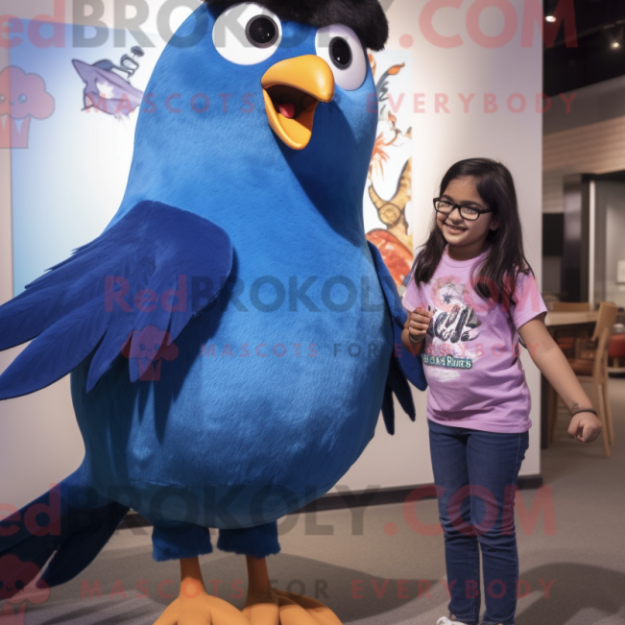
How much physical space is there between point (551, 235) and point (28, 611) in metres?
8.47

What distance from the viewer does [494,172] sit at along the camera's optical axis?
1.59m

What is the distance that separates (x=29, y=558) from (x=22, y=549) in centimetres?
3

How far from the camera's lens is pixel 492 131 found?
3.19 m

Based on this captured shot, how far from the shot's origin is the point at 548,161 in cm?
939

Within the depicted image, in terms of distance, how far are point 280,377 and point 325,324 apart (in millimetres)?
142

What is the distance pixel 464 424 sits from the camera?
1593 mm

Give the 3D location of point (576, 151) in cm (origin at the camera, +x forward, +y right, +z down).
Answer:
(887, 316, -194)

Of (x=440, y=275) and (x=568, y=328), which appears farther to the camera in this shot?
(x=568, y=328)

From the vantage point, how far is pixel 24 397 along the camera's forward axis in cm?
259

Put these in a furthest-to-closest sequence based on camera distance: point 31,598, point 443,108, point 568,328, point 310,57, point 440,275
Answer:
point 568,328
point 443,108
point 31,598
point 440,275
point 310,57

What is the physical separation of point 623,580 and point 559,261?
7.87 metres

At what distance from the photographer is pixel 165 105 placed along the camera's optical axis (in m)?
1.50

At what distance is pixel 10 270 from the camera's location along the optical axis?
8.45ft

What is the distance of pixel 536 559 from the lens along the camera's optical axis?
2357 mm

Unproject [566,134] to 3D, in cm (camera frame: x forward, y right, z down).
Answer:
(900, 310, -216)

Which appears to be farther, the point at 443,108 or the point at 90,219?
the point at 443,108

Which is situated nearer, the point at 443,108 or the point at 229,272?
the point at 229,272

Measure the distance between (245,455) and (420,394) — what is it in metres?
1.81

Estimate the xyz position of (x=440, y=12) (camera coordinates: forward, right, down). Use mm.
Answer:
(3095, 538, -1263)

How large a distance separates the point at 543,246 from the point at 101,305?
8.94m

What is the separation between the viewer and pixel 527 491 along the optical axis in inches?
128

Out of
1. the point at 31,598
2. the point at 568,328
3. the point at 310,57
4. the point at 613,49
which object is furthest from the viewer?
the point at 613,49
